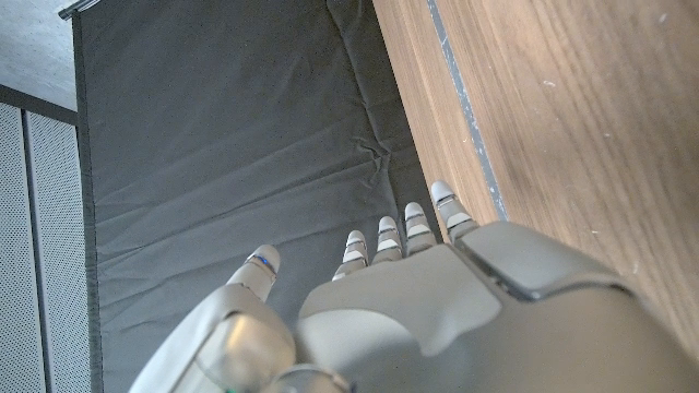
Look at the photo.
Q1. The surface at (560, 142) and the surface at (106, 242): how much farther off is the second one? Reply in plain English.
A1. 47.6cm.

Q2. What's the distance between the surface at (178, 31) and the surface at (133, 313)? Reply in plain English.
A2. Looks like 69.4cm.

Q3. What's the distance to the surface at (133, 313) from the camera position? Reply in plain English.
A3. Its depth is about 58.2cm.

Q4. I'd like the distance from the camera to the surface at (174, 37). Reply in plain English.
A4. Roughly 68.0cm.

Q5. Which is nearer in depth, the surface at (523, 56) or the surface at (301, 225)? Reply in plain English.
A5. The closer one is the surface at (523, 56).

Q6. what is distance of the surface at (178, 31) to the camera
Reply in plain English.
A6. 68.1cm.

